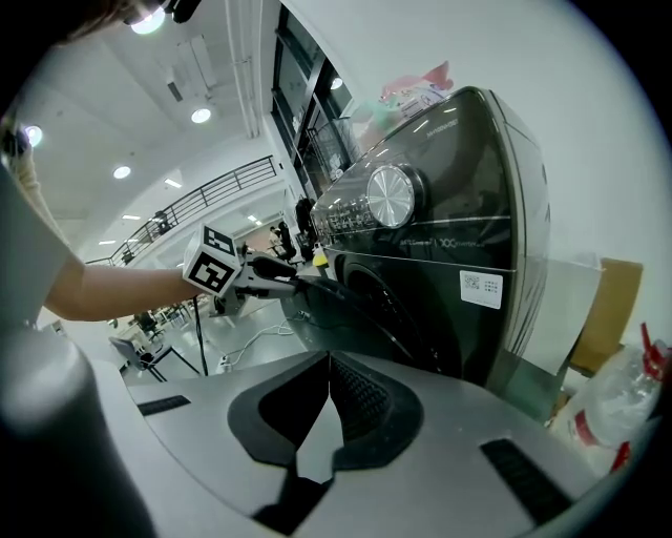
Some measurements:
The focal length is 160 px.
Operator: Okay, point (295, 256) versus point (206, 241): which one's closer to the camera?
Robot: point (206, 241)
Operator: Work out how far point (302, 260) is from the camera's viewpoint. [cm] Number only.
Robot: 387
Operator: For this image, determine the depth of point (314, 186). [cm] Number only.
Robot: 343
Operator: Camera distance of point (301, 241) in cm? Number only.
Robot: 376
